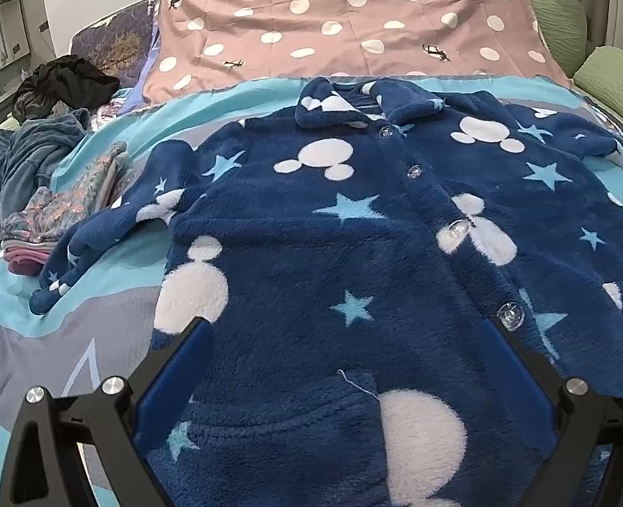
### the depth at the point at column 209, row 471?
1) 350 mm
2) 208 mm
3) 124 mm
3) 124 mm

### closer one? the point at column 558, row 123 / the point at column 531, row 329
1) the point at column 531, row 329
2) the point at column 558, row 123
1) the point at column 531, row 329

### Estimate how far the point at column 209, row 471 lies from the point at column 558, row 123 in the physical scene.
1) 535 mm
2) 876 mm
1) 535 mm

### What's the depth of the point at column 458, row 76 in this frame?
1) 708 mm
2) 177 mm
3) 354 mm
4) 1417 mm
1) 708 mm

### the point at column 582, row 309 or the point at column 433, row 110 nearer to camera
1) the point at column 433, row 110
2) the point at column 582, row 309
2) the point at column 582, row 309

